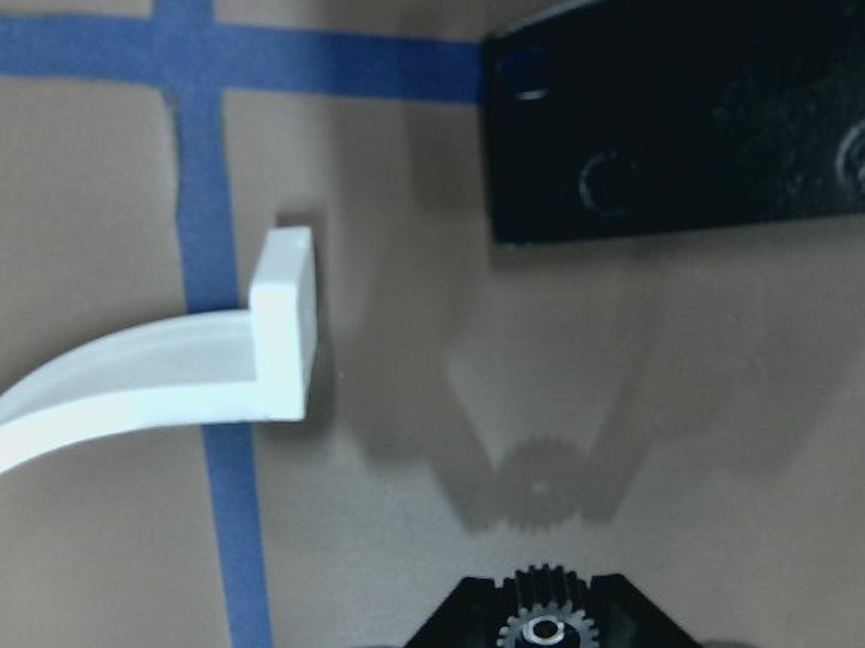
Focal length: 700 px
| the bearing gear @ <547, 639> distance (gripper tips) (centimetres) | 1.4 |
